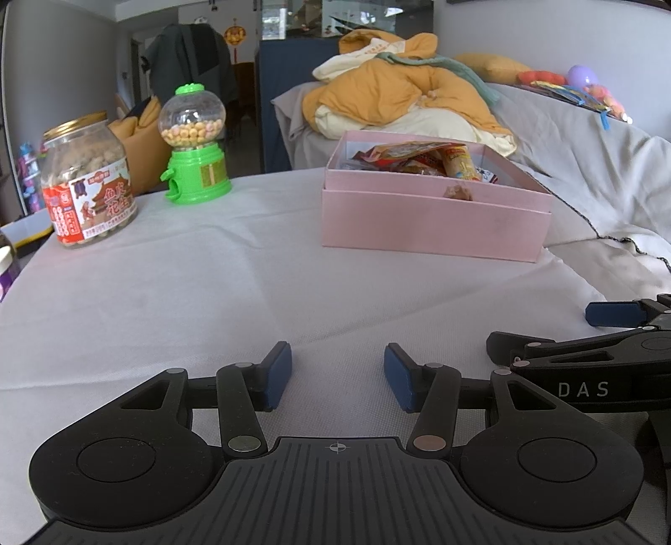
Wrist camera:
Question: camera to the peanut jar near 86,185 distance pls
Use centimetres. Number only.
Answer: 24.5

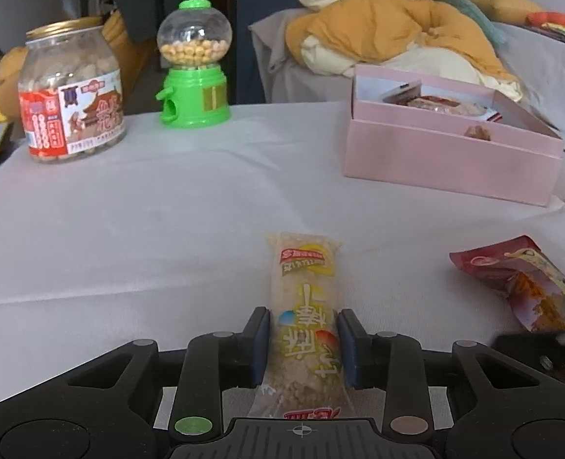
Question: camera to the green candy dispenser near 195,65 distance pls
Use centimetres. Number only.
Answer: 37.9

